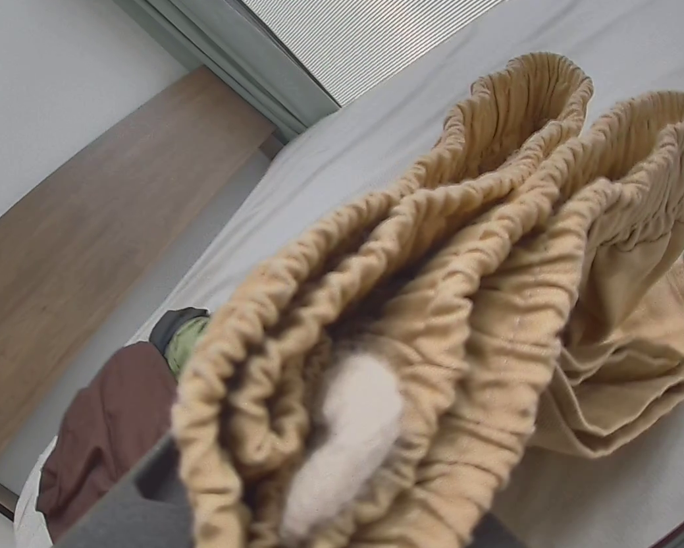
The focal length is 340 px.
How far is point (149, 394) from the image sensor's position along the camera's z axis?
0.392 meters

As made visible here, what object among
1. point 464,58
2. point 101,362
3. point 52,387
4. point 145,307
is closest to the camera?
point 464,58

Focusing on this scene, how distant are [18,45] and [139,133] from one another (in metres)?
0.571

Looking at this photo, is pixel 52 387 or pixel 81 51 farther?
pixel 81 51

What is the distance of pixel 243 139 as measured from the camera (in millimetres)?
1116

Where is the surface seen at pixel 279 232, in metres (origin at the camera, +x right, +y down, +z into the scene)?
(-0.110, -0.071, 0.592)

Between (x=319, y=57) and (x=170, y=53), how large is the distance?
0.603 meters

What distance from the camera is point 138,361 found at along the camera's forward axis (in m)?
0.443

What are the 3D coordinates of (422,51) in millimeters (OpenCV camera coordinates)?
(272, -663, 901)

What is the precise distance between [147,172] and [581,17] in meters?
1.072

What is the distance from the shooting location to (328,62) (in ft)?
3.367

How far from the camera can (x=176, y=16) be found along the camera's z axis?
2.889 feet

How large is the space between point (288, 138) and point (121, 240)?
731 mm

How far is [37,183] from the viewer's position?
70.5 centimetres

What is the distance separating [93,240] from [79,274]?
10.0cm

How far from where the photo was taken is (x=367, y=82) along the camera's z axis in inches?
41.02

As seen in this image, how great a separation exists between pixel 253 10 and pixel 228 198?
2.249ft

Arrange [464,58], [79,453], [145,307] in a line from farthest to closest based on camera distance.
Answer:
1. [145,307]
2. [464,58]
3. [79,453]

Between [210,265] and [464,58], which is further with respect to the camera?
[210,265]

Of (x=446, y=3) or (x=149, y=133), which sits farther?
(x=149, y=133)

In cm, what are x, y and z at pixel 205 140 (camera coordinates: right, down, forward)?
(-45.6, -43.8, 102.3)

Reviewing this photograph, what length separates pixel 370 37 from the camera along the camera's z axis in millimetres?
916

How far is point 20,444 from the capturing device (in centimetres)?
57.4
